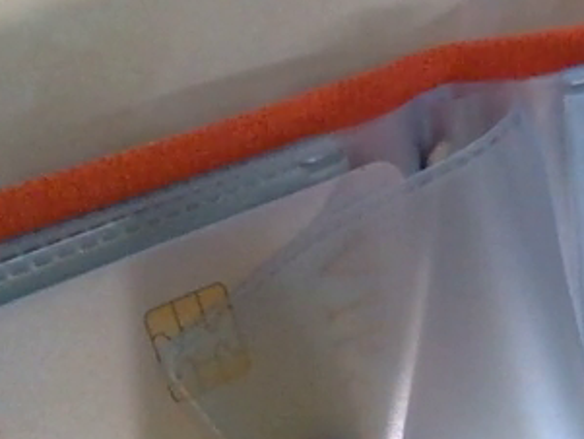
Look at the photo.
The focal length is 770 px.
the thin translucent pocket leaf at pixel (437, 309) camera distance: 87 mm.
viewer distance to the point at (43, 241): 74 mm.
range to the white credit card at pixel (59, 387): 77 mm.
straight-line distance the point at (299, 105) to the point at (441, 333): 31 mm.
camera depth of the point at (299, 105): 81 mm.
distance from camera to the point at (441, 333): 88 mm.
